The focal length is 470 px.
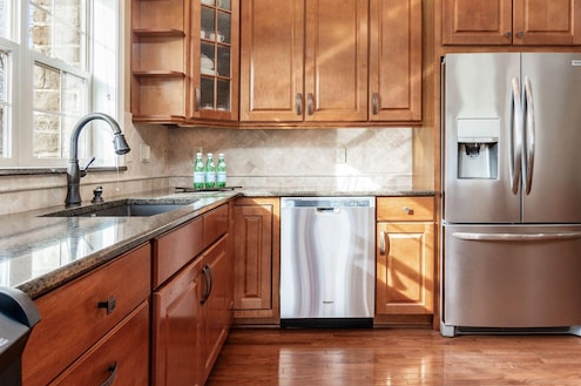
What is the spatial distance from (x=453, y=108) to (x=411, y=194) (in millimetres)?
575

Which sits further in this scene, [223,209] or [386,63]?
[386,63]

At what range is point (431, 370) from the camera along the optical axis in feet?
7.67

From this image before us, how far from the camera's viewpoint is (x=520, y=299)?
9.03 ft

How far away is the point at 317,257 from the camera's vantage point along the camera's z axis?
2948 mm

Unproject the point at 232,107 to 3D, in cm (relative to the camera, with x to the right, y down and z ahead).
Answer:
(-39, -58, 320)

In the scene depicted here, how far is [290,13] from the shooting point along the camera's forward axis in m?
3.16

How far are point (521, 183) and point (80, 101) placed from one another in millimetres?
2500

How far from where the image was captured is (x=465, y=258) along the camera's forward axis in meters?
2.78

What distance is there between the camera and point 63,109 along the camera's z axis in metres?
2.35

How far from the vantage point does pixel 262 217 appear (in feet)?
9.70

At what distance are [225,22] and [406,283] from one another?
6.82 ft

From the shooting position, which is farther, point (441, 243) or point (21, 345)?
point (441, 243)

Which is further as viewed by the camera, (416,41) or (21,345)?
(416,41)

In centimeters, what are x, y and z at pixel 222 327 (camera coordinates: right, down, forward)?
(-35, 69, 245)

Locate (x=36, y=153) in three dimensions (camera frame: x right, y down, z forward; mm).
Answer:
(-1094, -174, 2084)

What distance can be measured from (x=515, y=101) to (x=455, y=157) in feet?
1.52

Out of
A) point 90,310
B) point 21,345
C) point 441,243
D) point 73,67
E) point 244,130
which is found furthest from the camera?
point 244,130

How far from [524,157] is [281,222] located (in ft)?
4.87

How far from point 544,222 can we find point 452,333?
86 cm

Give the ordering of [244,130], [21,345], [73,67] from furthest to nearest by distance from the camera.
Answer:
1. [244,130]
2. [73,67]
3. [21,345]

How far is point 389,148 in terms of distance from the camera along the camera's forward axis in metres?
3.50

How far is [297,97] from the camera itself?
3.18m
